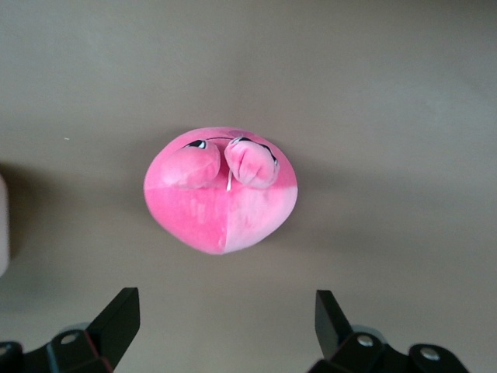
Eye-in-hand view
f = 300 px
Q: How far is the toy @ 220,198 from the end effector fingertips in m? Tell me briefly.
A: 0.160 m from the fingertips.
